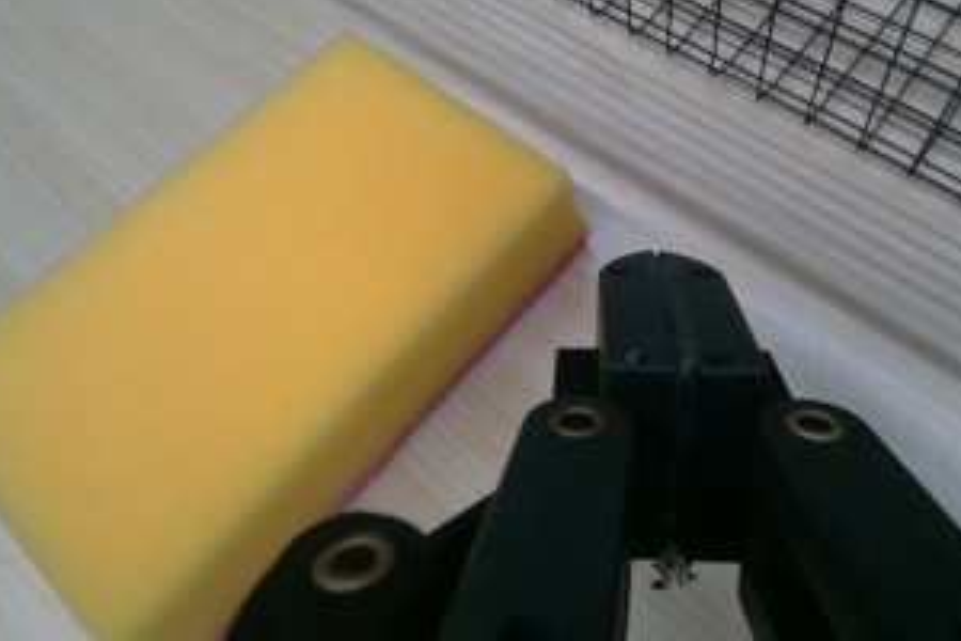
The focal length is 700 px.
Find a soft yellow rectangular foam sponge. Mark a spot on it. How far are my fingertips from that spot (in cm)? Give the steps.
Where the fingertips would meet: at (640, 296), depth: about 11.2 cm
Soft yellow rectangular foam sponge: at (177, 395), depth: about 12.2 cm
Ahead = object depth - fingertip depth = 12.2 - 11.2 = 1.0 cm
Right of the fingertips: about -8.0 cm
Down from the fingertips: about 1.8 cm
Distance = sqrt(ahead^2 + right^2 + down^2) = sqrt(1.0^2 + (-8.0)^2 + 1.8^2) = 8.3 cm
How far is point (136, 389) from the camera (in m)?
0.12
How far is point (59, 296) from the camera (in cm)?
13.3
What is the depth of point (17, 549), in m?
0.14
